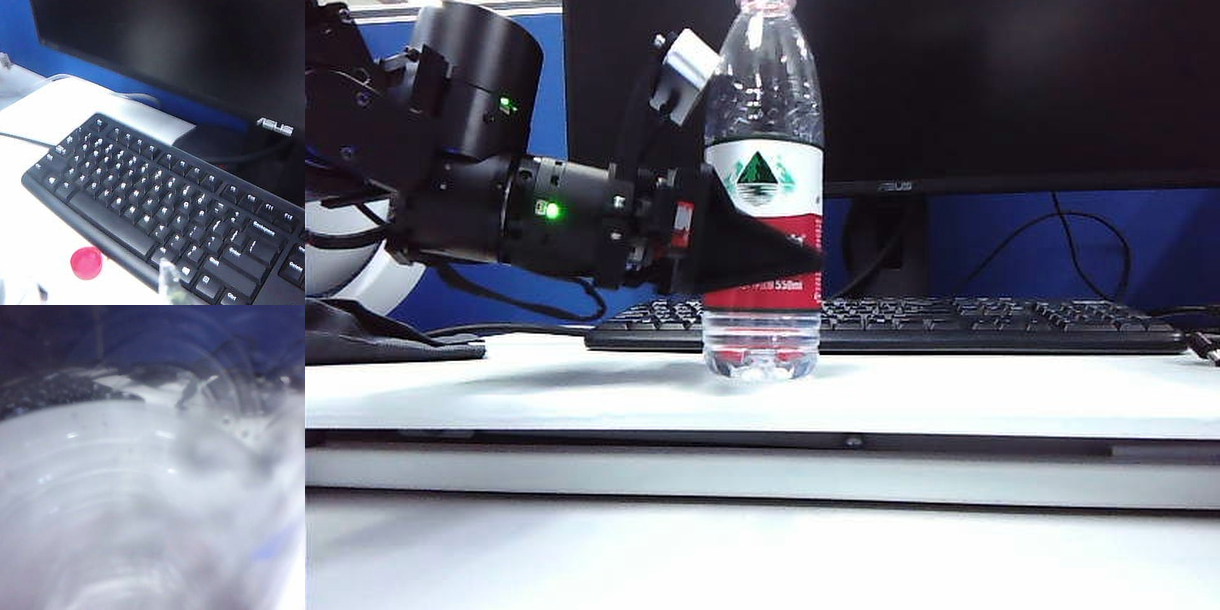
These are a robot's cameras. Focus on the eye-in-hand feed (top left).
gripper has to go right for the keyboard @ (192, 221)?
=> Yep
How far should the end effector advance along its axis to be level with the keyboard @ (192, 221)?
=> Around 21.5 cm
